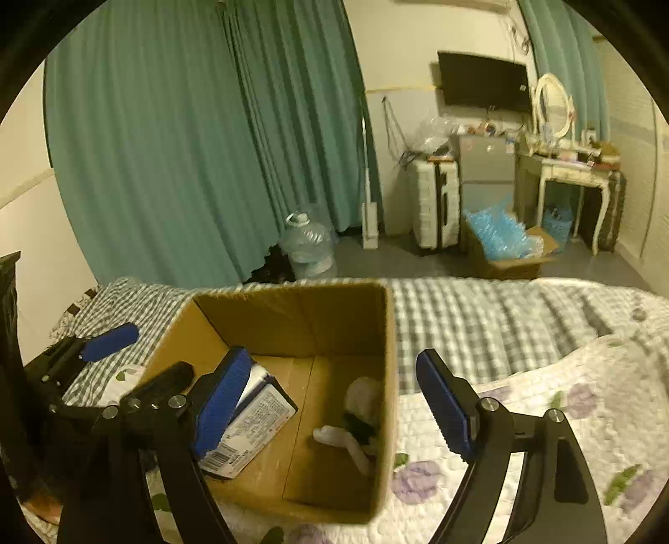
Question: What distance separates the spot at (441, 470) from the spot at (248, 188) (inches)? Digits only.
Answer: 75.5

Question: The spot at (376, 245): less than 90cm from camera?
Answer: nope

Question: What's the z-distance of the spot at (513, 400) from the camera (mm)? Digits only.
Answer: 196

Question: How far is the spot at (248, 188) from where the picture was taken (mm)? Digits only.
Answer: 1736

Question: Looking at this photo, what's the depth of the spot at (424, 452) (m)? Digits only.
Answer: 0.192

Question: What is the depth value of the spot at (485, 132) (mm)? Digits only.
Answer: 1222

